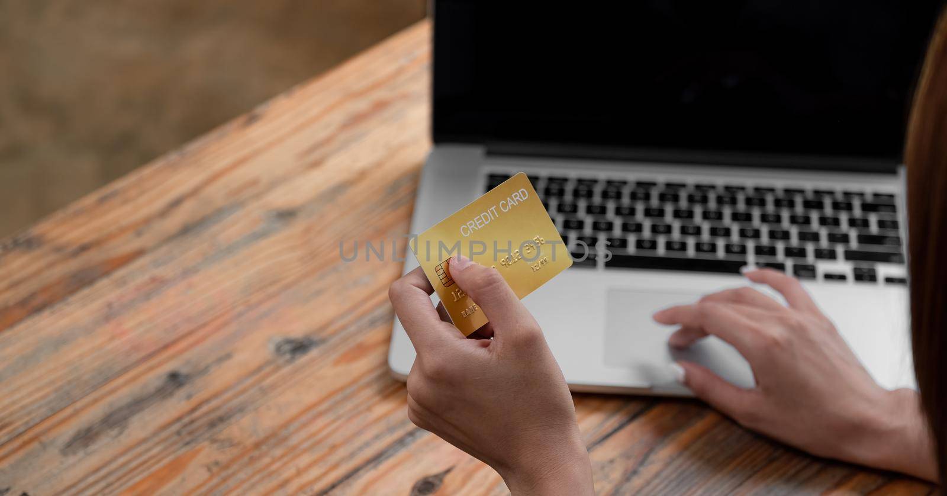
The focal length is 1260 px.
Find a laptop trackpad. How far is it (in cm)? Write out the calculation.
Location: (653, 347)
Opposite edges: (606, 316), (754, 382)
Span in pixels = √((754 - 606)² + (382 - 316)²) = 162 px
Physical span ≈ 10.7 cm
Depth = focal length · physical span / span in pixels = 1260 · 10.7 / 162 = 83.2 cm
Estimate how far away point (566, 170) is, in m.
0.95
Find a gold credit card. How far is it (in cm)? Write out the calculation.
Location: (492, 244)
Opposite edges: (432, 282), (547, 216)
Span in pixels = √((547 - 432)² + (282 - 216)²) = 133 px
Physical span ≈ 7.4 cm
Depth = focal length · physical span / span in pixels = 1260 · 7.4 / 133 = 70.1 cm
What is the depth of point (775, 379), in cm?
78.4
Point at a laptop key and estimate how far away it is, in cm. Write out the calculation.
Location: (675, 263)
Opposite edges: (606, 261), (746, 264)
Span in pixels = √((746 - 606)² + (264 - 261)²) = 140 px
Physical span ≈ 9.8 cm
Depth = focal length · physical span / span in pixels = 1260 · 9.8 / 140 = 88.2 cm
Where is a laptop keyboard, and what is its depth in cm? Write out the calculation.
Location: (724, 227)
Opposite edges: (486, 187), (901, 241)
Span in pixels = √((901 - 486)² + (241 - 187)²) = 418 px
Physical span ≈ 30.1 cm
Depth = focal length · physical span / span in pixels = 1260 · 30.1 / 418 = 90.7 cm
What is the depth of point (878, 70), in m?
0.90
